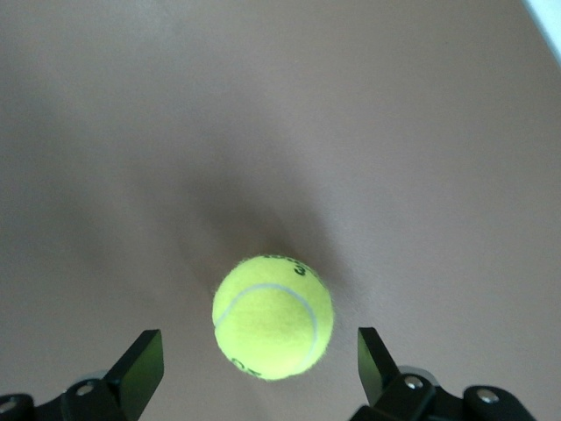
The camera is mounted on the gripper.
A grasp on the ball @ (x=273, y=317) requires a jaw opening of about 2.4 inches.
